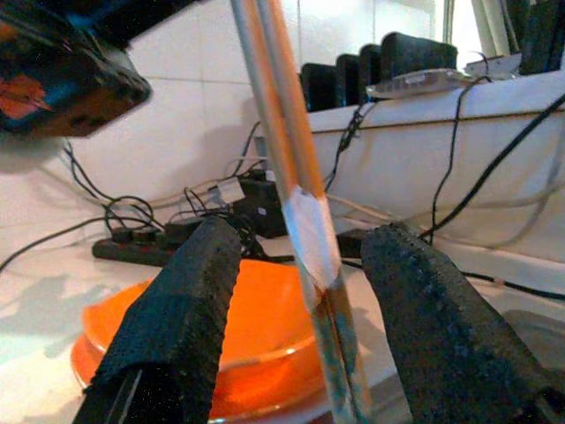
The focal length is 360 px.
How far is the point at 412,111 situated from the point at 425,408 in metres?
0.49

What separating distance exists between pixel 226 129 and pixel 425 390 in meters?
0.84

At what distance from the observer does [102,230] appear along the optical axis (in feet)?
2.44

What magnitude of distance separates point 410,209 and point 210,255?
50.0cm

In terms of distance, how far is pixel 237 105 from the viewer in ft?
2.83

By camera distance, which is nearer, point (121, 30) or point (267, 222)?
point (121, 30)

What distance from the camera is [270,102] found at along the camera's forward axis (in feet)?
0.34

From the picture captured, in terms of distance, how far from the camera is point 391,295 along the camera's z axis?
88 millimetres

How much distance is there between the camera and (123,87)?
118 mm

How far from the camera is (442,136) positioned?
47.5cm

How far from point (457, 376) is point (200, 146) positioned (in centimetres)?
82.1

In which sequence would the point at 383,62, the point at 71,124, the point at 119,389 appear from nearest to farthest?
the point at 119,389, the point at 71,124, the point at 383,62

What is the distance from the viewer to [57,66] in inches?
3.92

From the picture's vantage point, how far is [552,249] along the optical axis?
0.39 m

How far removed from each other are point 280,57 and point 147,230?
0.58 metres

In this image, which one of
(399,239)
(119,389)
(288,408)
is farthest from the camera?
(288,408)

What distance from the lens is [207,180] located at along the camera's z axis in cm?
84.7

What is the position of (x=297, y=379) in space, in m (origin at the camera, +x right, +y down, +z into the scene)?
(0.011, 0.117, 0.242)

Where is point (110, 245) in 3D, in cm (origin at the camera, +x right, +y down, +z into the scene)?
(-30.2, 6.4, 62.2)

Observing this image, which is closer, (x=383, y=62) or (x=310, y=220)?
(x=310, y=220)

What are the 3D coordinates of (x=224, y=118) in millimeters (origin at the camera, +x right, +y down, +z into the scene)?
(-138, -217, 852)

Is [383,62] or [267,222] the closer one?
[383,62]

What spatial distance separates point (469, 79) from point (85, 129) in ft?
1.44
